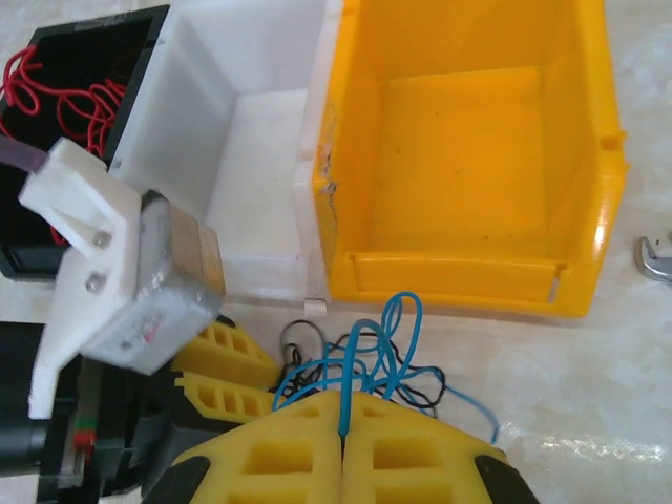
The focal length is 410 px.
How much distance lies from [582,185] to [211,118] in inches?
9.74

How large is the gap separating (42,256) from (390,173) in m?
0.237

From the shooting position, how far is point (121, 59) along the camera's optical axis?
0.998ft

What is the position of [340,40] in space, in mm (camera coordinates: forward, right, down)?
(213, 2, -112)

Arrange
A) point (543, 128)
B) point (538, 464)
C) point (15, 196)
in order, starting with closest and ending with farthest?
point (538, 464) < point (543, 128) < point (15, 196)

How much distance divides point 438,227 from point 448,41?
0.117m

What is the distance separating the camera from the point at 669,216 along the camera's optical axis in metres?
0.212

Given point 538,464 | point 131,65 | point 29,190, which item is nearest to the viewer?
point 29,190

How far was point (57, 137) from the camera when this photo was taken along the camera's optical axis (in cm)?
30.5

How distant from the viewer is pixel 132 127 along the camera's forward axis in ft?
0.773

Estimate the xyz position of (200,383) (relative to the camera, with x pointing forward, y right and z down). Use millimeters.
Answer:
(169, -56, 52)

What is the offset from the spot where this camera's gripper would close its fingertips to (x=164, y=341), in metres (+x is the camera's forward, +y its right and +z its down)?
(0.038, -0.055, -0.008)

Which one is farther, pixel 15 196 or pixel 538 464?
pixel 15 196

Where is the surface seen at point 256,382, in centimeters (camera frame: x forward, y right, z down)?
(21.2, -4.1, 6.5)

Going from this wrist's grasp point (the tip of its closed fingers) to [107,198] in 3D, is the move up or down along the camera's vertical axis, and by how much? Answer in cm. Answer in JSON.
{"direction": "up", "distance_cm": 5.3}

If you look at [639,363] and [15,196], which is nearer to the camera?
[639,363]

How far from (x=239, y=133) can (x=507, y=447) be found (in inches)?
10.57

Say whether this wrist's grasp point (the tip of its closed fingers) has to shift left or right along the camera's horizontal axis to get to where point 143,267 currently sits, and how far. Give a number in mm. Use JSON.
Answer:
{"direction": "left", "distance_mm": 56}

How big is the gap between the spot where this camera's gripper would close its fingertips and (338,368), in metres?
0.140

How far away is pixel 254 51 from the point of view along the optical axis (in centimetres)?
29.1

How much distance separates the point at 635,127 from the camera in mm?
234

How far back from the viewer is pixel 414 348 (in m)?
0.219

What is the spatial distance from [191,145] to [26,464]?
204 mm

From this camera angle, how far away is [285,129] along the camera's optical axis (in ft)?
0.996

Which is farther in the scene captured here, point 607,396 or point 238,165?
point 238,165

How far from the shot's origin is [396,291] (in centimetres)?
20.3

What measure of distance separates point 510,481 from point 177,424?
12.6 cm
